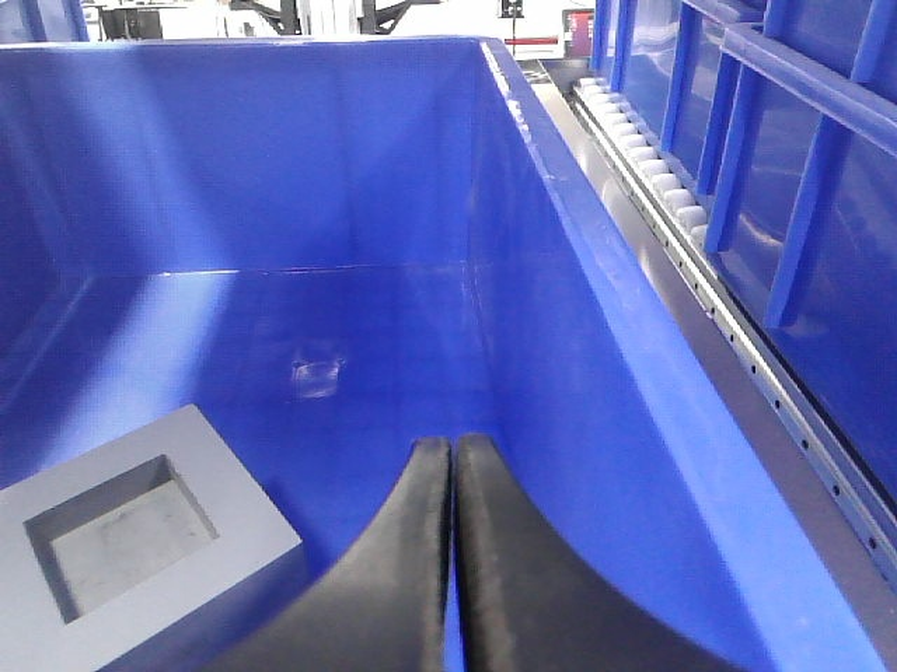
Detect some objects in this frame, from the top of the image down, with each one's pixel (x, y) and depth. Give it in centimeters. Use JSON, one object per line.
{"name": "blue plastic bin", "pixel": [606, 24], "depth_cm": 85.7}
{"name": "blue plastic bin", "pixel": [666, 58], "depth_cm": 67.4}
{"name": "blue plastic bin", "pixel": [802, 230], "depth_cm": 41.4}
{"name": "blue plastic bin", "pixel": [346, 254], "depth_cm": 53.7}
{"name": "gray rectangular box", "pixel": [146, 549], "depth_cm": 25.4}

